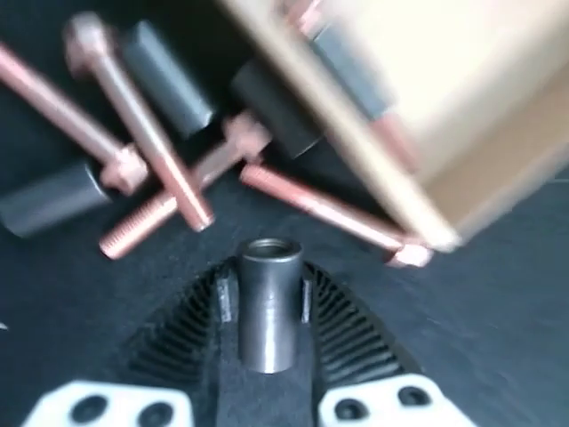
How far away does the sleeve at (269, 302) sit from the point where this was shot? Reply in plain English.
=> Along the camera's viewing axis, the sleeve at (269, 302) is 11.9 centimeters out.
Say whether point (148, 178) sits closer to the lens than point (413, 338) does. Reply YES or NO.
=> YES
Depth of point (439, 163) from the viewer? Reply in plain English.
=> The camera sees point (439, 163) at a depth of 17.1 centimeters.
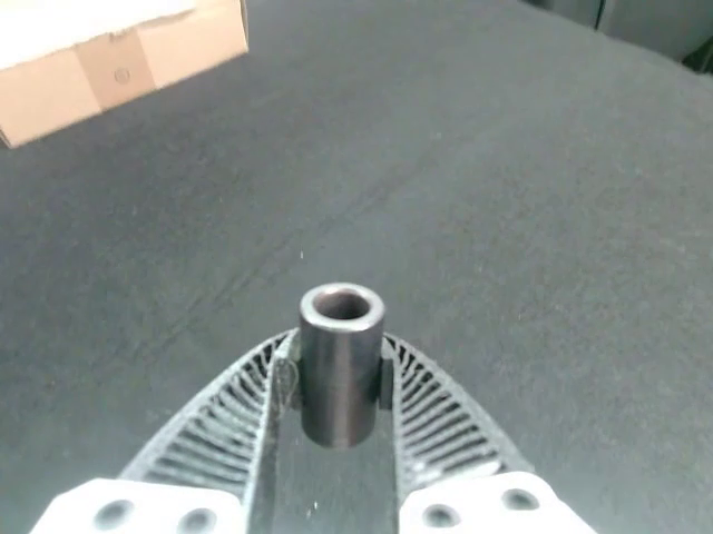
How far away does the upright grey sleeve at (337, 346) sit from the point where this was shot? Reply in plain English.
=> Along the camera's viewing axis, the upright grey sleeve at (337, 346) is 11.2 centimeters out.
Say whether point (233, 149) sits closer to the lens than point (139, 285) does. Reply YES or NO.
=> NO
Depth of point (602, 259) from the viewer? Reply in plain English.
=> The camera sees point (602, 259) at a depth of 27.6 centimeters.
